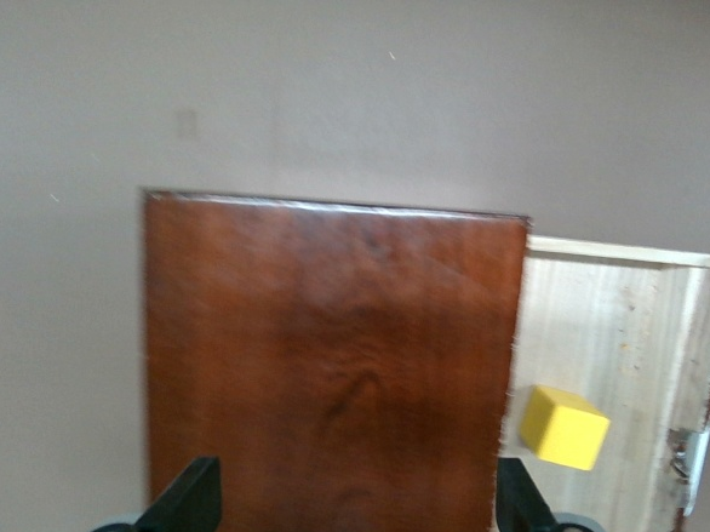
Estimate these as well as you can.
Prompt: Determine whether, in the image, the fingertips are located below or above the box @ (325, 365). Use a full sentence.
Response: In the image, the fingertips are below the box @ (325, 365).

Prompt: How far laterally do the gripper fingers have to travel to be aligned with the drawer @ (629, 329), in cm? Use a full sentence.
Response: The side offset from the fingertips to the drawer @ (629, 329) works out to 22.7 centimeters to the right.

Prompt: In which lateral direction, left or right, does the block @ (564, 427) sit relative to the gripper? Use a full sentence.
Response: Aligning the TCP with the block @ (564, 427) requires a shift to the right.

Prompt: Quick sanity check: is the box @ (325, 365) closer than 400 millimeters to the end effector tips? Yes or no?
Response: yes

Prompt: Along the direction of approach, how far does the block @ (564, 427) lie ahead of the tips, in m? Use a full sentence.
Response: The remaining forward travel before the fingers are even with the block @ (564, 427) is 0.210 meters.

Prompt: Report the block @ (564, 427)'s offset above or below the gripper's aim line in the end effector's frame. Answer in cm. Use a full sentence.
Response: For the arm to point straight at the block @ (564, 427), its up/down shift in the tool frame is 6.2 centimeters down.

